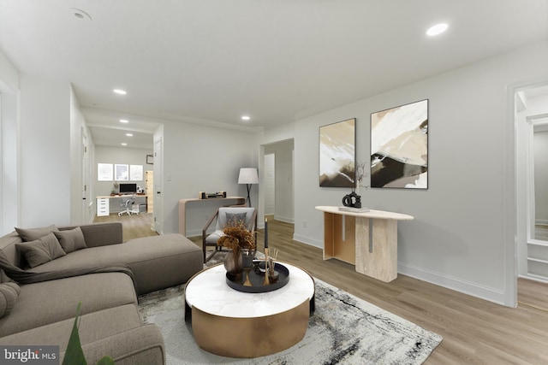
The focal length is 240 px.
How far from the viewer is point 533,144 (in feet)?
9.96

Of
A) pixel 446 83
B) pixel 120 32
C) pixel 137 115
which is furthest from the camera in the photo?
pixel 137 115

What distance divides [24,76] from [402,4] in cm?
408

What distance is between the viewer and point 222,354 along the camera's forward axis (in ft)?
5.34

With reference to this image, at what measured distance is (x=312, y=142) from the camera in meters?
4.53

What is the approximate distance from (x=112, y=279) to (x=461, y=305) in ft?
10.6

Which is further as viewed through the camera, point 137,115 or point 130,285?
point 137,115

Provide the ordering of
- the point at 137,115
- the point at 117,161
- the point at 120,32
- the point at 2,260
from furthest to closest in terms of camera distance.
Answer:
the point at 117,161 → the point at 137,115 → the point at 120,32 → the point at 2,260

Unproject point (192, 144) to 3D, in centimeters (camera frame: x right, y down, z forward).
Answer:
(-178, -84, 518)

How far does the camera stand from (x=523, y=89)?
2.30 meters

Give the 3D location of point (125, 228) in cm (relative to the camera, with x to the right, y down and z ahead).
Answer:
(-371, 115, 595)

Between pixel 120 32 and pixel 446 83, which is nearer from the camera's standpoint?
pixel 120 32

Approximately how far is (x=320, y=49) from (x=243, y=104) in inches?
75.5

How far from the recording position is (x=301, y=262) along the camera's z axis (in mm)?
3512

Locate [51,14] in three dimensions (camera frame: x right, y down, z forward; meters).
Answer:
(-1.72, -1.30, 1.84)

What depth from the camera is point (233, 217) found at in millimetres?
3943

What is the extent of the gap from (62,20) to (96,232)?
2170mm

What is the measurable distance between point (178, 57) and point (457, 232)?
3.57 m

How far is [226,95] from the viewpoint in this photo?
3.53 meters

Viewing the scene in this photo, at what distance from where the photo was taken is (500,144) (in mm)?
2387

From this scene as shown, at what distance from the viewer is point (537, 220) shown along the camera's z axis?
3.05 m

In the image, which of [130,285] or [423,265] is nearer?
[130,285]

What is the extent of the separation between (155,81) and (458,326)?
4107 millimetres
